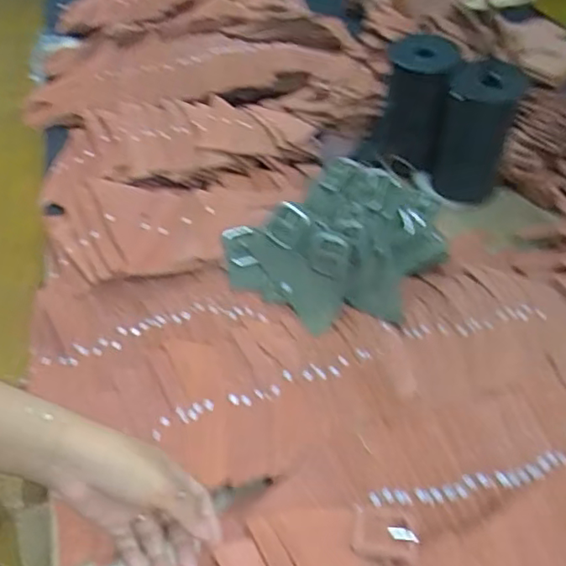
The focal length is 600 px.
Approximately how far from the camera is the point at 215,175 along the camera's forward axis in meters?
0.840

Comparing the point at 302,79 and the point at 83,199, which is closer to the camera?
the point at 83,199

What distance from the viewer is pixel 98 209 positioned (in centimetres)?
75.3

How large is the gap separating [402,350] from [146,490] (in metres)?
0.325

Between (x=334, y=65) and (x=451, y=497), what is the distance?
73.1 cm

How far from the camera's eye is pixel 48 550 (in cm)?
54.5

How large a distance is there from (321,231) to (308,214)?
4.9cm

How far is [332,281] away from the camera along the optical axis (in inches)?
26.82

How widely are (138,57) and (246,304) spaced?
0.554 metres

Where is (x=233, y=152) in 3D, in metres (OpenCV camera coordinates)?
(-0.070, -0.187, 0.854)

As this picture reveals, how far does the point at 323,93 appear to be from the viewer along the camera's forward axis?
0.956 m

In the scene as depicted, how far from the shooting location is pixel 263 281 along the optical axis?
2.319 feet

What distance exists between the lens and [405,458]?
0.557 meters

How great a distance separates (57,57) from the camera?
3.694ft

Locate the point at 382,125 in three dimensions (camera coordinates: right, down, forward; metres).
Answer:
(0.149, -0.236, 0.893)

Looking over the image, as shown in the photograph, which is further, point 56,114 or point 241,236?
point 56,114

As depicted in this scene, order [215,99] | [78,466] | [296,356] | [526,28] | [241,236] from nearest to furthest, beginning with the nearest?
1. [78,466]
2. [296,356]
3. [241,236]
4. [215,99]
5. [526,28]

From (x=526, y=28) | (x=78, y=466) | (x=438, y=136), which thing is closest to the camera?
(x=78, y=466)

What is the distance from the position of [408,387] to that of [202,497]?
0.247 meters

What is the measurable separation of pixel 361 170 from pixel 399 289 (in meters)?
0.152

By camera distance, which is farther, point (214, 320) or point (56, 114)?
point (56, 114)

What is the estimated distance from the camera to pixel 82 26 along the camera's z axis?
1.181m

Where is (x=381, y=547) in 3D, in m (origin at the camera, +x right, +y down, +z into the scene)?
(0.079, 0.211, 0.477)
